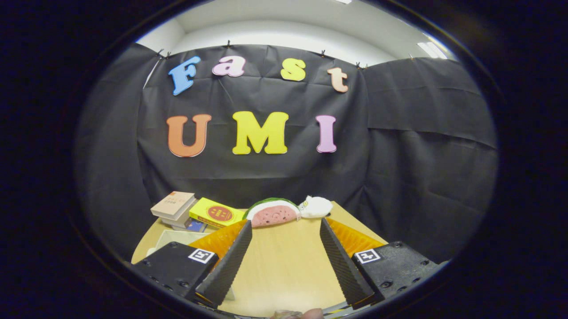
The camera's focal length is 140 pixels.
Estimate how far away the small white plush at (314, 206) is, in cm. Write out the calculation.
Actual size ≈ 18.5 cm
Endpoints: (298, 206), (332, 206)
Apparent size = 332 - 298 = 34 px
Depth = focal length * actual size / apparent size = 140 * 18.5 / 34 = 76.2 cm
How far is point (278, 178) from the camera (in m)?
0.955
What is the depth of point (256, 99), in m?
0.847
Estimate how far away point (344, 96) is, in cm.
98.2
